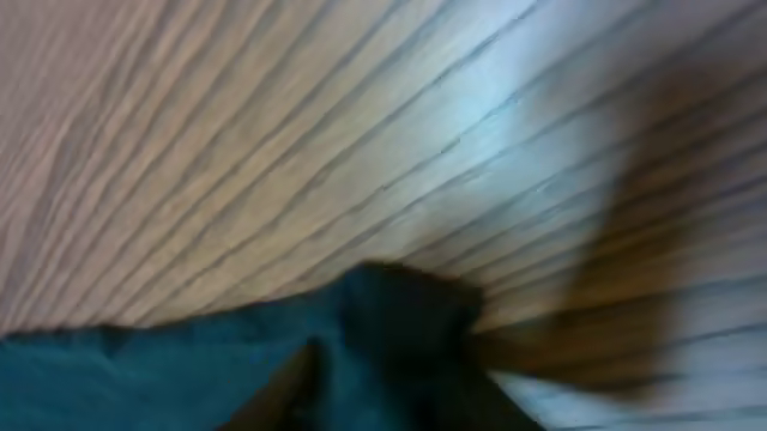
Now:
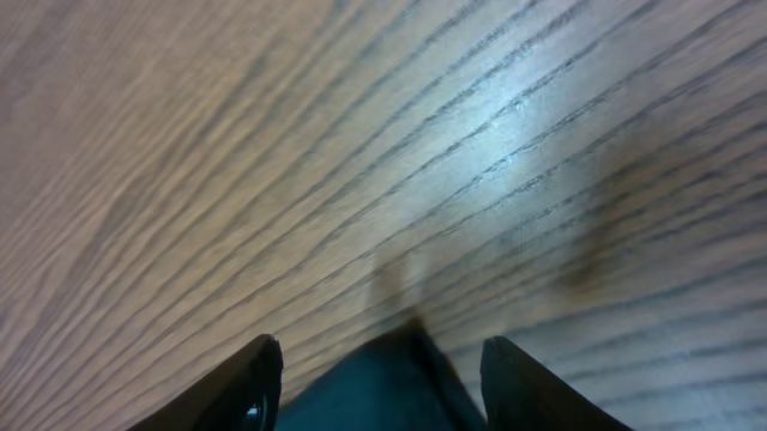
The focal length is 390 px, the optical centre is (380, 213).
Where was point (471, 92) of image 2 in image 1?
out of view
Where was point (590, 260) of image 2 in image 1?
[691, 213]
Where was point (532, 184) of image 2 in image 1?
[605, 98]
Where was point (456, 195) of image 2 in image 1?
[484, 120]
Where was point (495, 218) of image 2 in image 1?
[543, 152]
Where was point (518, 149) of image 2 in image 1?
[585, 41]
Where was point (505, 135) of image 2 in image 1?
[565, 21]
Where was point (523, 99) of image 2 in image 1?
out of view
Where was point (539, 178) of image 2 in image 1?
[618, 88]
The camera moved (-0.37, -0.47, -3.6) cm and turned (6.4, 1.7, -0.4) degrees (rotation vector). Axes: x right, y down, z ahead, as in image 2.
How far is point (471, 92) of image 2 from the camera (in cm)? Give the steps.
In image 1: out of view, so can't triangulate
Estimated depth ≈ 11.4 cm
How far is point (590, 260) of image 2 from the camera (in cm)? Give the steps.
In image 1: (691, 213)
Lens distortion: small
Corrected for the turn = (691, 213) rotated by (-6.4, -1.7, 0.4) degrees = (674, 258)
Parallax in x = 674 - 590 = 84 px
Pixels from centre = 674 - 380 = 294 px
Depth = (focal length * move right - pixels from centre * move ahead) / parallax = (390 * (-0.37) - 294 * (-3.6)) / 84 = (-144.3 - (-1058.4)) / 84 = 914.1 / 84 = 10.9 cm
